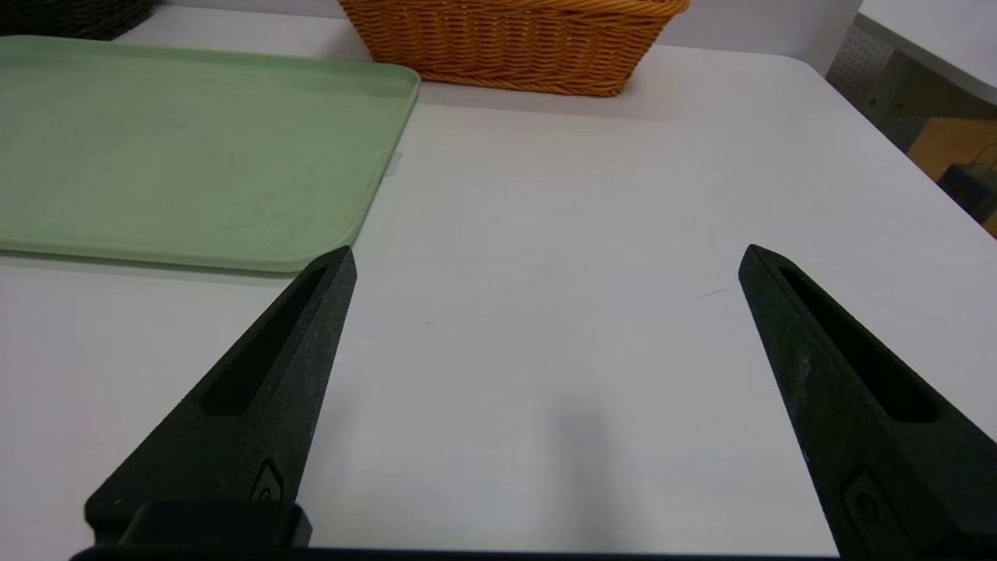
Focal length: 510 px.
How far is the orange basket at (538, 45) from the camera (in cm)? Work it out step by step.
Physical span ≈ 23.6 cm
Opposite edges: (368, 48), (649, 48)
Apparent span = 649 − 368 = 281 px
Distance from the camera = focal length × physical span ÷ apparent span = 510 × 23.6 ÷ 281 = 42.8 cm
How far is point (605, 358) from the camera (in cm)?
23.4
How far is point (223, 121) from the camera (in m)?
0.372
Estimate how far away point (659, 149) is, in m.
0.386
